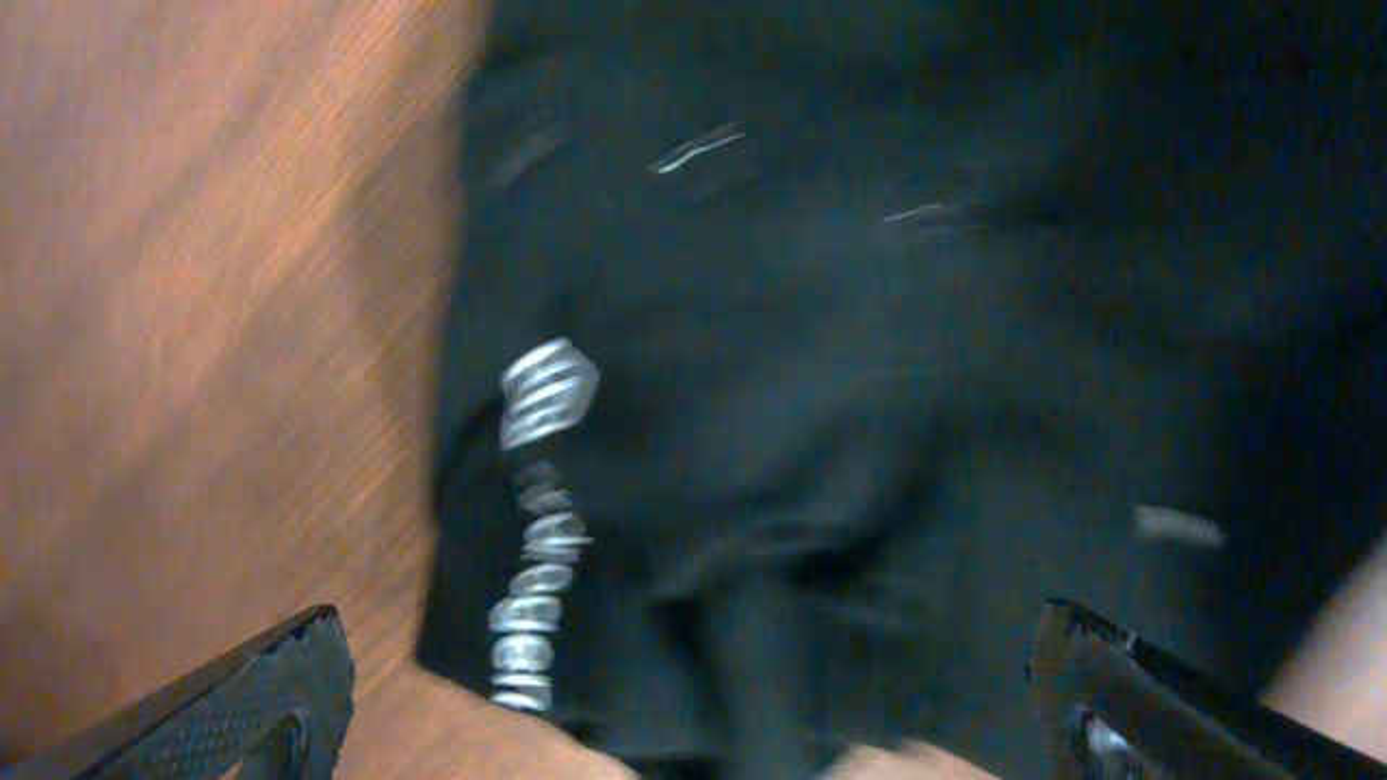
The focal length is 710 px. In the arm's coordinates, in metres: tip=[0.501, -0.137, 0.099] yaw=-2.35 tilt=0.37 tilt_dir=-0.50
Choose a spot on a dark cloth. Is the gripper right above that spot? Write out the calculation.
Dark cloth: pixel (969, 317)
Going straight down, the gripper lands at: (728, 477)
Offset right in the image ≈ 0.063 m
Offset up in the image ≈ 0.044 m
Image right, in the arm's axes = (cos(yaw), sin(yaw)) = (cos(-2.35), sin(-2.35)) = (-0.703, -0.711)
Image up, in the arm's axes = (-sin(yaw), cos(yaw)) = (0.711, -0.703)
Move = offset right × image right + offset up × image up = 0.063 × (-0.703, -0.711) + 0.044 × (0.711, -0.703) = (-0.013, -0.076) m
Goal = tip + move = (0.501, -0.137) + (-0.013, -0.076) = (0.488, -0.213) m
Distance to move = √((-0.013)² + (-0.076)²) = 0.077 m
Lined up (within 0.02 m)? 0.077 ≥ 0.02, so no
